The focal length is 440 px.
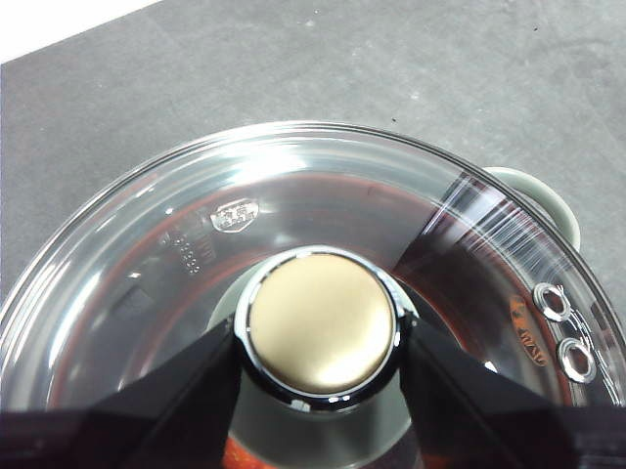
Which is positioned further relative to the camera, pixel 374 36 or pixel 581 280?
pixel 374 36

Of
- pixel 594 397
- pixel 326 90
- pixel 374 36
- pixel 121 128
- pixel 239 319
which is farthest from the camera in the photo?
pixel 374 36

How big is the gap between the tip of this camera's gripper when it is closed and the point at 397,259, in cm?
6.7

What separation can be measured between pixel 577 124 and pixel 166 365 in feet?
1.518

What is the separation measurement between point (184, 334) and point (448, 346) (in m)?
0.112

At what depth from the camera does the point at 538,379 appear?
16.1 cm

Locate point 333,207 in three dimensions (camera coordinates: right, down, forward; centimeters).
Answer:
(0.6, -1.2, 19.1)

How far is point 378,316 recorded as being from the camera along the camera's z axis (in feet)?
0.359

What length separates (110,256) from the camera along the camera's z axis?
0.547ft

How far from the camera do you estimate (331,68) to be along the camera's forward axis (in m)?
0.464

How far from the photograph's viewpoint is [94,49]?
1.521ft

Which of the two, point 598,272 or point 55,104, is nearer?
point 598,272

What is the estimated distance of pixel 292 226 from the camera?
0.192 m

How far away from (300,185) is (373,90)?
0.972 ft

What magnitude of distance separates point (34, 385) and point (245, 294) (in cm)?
8.9

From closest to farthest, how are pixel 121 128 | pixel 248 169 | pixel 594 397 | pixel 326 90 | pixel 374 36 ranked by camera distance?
pixel 594 397 < pixel 248 169 < pixel 121 128 < pixel 326 90 < pixel 374 36

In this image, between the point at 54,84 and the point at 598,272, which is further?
the point at 54,84

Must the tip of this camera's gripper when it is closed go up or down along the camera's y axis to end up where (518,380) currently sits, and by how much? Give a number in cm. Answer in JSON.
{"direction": "down", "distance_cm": 2.7}

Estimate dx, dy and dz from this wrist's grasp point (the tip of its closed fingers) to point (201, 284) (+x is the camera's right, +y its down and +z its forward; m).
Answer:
(-0.049, -0.006, 0.052)

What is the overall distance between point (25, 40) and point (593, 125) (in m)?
0.572

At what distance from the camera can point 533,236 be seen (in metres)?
0.175

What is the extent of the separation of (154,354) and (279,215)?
7.4 cm

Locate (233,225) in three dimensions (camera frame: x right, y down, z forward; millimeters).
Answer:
(-37, -4, 187)

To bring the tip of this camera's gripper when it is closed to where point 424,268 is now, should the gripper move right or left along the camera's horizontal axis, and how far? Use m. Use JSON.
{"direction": "right", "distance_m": 0.044}

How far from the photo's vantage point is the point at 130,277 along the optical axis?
0.170 metres

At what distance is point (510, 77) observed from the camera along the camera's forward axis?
1.531ft

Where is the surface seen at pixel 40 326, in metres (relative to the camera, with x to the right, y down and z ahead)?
(-0.095, 0.031, 0.152)
